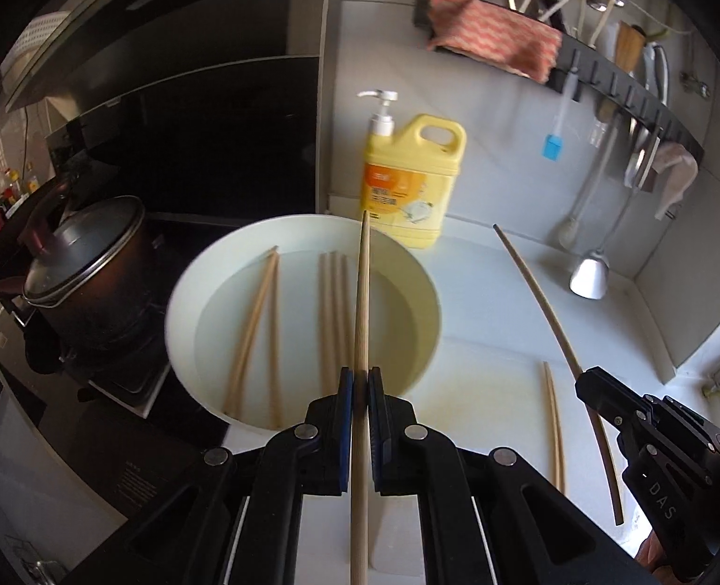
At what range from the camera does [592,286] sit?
16.58 inches

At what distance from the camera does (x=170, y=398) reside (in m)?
0.260

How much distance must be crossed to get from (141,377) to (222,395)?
134mm

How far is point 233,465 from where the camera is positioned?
2.41 inches

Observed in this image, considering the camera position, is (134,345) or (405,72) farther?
(405,72)

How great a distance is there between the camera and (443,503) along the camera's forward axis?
1.88 inches

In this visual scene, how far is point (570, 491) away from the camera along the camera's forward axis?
7.84 inches

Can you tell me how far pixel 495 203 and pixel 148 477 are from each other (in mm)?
643

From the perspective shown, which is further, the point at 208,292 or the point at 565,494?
the point at 208,292

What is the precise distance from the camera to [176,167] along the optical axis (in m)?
0.421

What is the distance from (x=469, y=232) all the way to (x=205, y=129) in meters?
0.497

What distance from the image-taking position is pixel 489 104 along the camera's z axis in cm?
34.7

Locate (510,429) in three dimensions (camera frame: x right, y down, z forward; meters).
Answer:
(0.165, 0.148, 0.259)

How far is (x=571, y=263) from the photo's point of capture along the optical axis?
48.3 centimetres

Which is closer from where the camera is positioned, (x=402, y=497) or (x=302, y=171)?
(x=402, y=497)

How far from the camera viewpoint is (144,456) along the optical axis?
20.6cm

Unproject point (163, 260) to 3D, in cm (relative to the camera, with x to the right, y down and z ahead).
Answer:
(-28.4, -4.9, 34.5)

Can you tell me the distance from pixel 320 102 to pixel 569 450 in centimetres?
54.6

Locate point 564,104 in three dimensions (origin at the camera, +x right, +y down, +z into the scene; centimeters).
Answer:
(32.8, -30.9, 30.2)

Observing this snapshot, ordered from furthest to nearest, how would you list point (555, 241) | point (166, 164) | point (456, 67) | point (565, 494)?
point (555, 241) → point (166, 164) → point (456, 67) → point (565, 494)

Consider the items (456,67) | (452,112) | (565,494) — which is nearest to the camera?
(565,494)

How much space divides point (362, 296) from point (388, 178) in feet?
0.906

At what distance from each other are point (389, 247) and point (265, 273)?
0.550 feet
